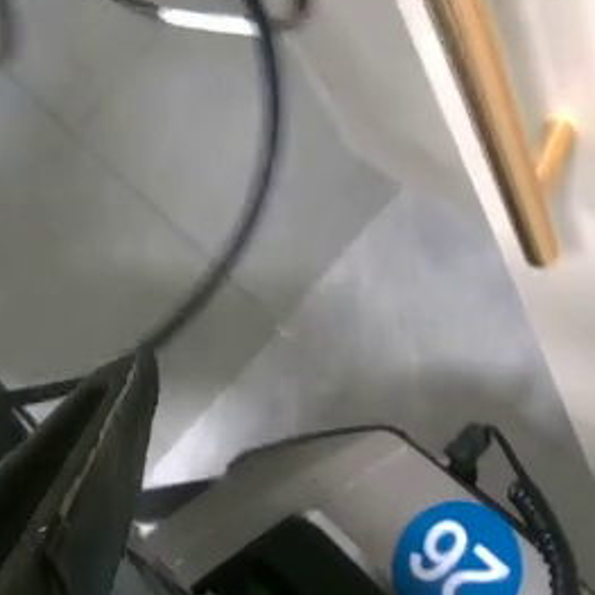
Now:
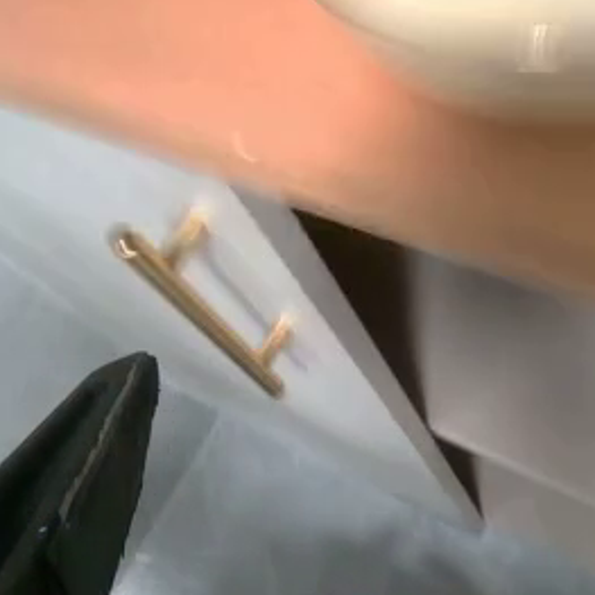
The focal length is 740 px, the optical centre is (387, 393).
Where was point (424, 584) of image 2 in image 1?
[558, 430]
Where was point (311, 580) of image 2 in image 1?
[432, 402]
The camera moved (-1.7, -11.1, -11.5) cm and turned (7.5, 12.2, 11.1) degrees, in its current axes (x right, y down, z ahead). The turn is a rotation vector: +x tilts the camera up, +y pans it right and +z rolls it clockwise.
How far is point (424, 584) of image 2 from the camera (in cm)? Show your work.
Same point in image 1: (558, 430)
Lens distortion: small
Without the rotation = (558, 430) rotated by (-7.5, -12.2, -11.1) degrees = (413, 507)
Parallax in y = 507 − 584 = -77 px
Pixels from centre = 507 − 393 = 114 px
Depth = (focal length × move down − pixels from centre × move ahead) / parallax = (740 × (-11.1) − 114 × (-11.5)) / (-77) = (-8214 − (-1311)) / (-77) = -6903 / (-77) = 89.6 cm
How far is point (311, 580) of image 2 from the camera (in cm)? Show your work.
Same point in image 1: (432, 402)
Lens distortion: small
Without the rotation = (432, 402) rotated by (-7.5, -12.2, -11.1) degrees = (284, 506)
Parallax in y = 506 − 580 = -74 px
Pixels from centre = 506 − 393 = 113 px
Depth = (focal length × move down − pixels from centre × move ahead) / parallax = (740 × (-11.1) − 113 × (-11.5)) / (-74) = (-8214 − (-1299.5)) / (-74) = -6914.5 / (-74) = 93.4 cm
